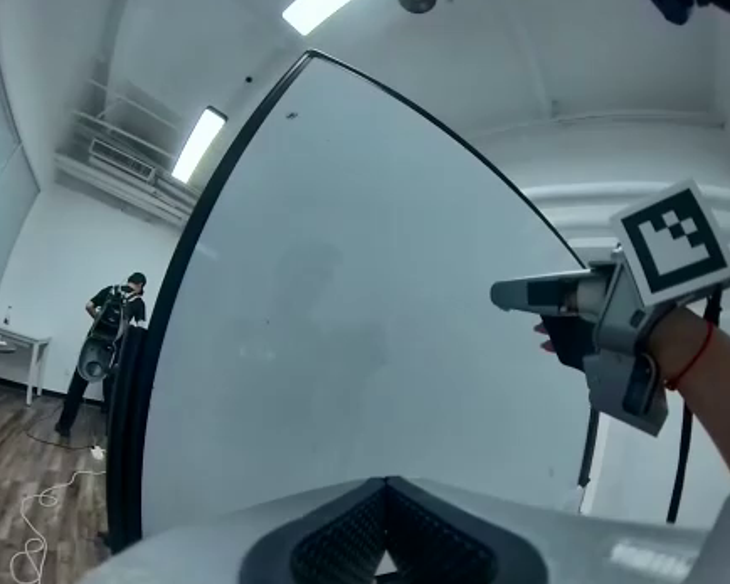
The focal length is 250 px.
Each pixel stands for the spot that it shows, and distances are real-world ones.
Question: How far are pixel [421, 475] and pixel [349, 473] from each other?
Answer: Roughly 130 mm

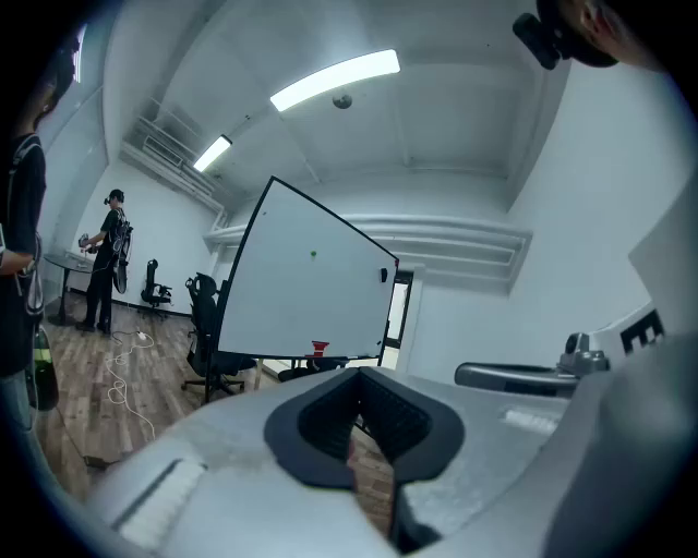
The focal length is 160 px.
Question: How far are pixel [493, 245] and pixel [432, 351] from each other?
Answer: Roughly 1271 mm

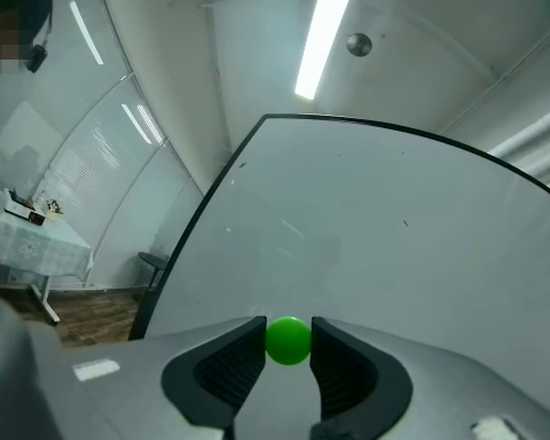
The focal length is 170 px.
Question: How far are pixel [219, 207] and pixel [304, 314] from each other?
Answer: Roughly 281 mm

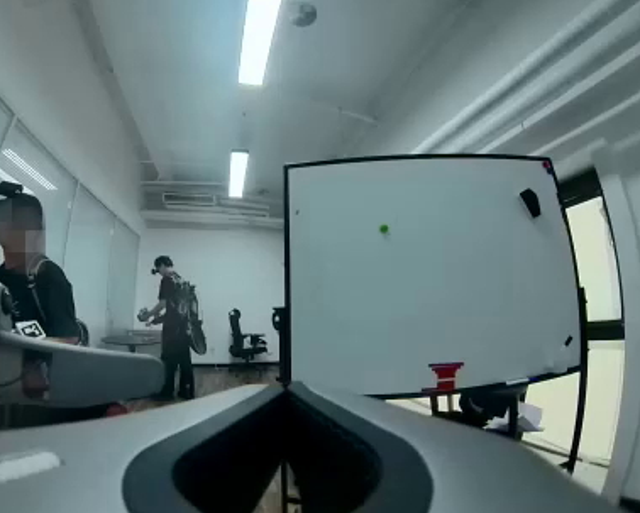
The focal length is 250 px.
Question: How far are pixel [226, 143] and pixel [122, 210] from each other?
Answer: Roughly 1827 mm

